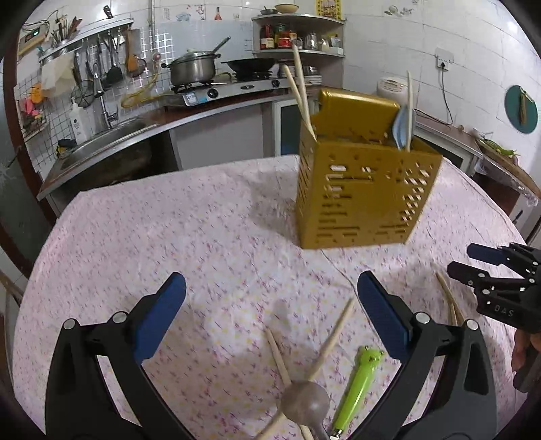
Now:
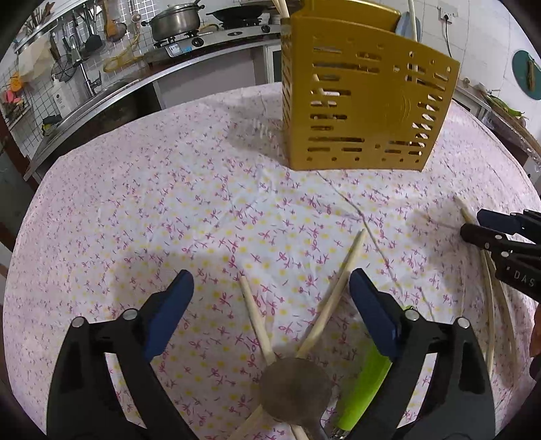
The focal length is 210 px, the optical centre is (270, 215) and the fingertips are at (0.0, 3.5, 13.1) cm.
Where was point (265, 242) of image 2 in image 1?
[284, 306]
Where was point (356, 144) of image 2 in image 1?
[353, 230]
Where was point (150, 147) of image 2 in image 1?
[182, 214]
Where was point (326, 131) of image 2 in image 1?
[331, 223]
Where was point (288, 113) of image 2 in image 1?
[303, 208]
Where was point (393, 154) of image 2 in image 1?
[381, 235]
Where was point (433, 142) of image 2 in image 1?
[415, 221]
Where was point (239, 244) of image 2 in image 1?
[265, 306]
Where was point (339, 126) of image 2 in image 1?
[341, 219]
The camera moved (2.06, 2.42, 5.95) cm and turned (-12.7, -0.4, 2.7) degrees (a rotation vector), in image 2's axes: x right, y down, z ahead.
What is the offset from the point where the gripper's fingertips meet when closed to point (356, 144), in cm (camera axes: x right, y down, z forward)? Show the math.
Same point in image 1: (353, 230)
Lens distortion: too large to triangulate
Depth by eye ≈ 16.0 cm
Right of the camera ≈ 7.3 cm
Down from the camera ≈ -6.1 cm
From the fingertips = (right, down, depth) - fingertips = (7.3, -6.1, 16.0) - (0.0, 3.5, 13.1) = (7.3, -9.6, 2.9) cm
Between the fingers? no
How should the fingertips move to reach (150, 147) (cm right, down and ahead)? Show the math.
Same point in image 1: (182, 214)
Lens distortion: too large to triangulate
Depth by eye ≈ 21.7 cm
Right of the camera ≈ -14.7 cm
Down from the camera ≈ -8.4 cm
From the fingertips = (right, down, depth) - fingertips = (-14.7, -8.4, 21.7) - (0.0, 3.5, 13.1) = (-14.7, -11.9, 8.6) cm
Between the fingers? no
